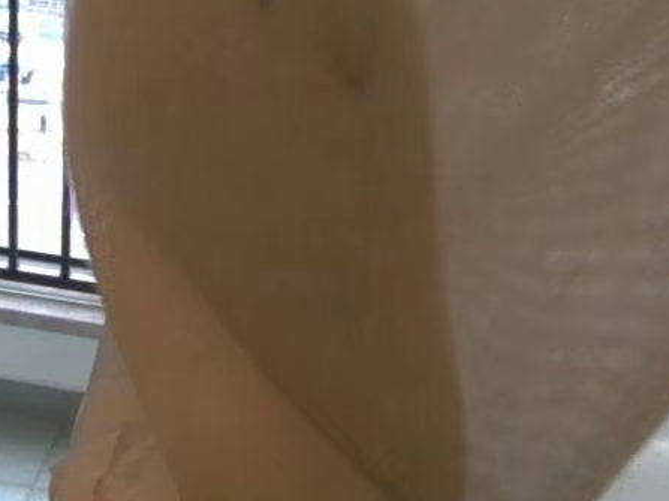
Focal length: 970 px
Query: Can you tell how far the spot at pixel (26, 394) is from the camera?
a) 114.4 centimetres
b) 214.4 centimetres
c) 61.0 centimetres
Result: b
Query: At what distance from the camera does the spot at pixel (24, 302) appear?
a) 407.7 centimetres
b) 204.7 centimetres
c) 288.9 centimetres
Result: b
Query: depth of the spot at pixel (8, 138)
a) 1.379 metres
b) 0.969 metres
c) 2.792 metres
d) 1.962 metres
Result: d
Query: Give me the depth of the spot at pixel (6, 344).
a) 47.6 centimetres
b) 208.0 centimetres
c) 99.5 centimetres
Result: b
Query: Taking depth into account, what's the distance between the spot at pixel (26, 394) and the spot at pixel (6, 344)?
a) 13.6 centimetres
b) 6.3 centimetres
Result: a
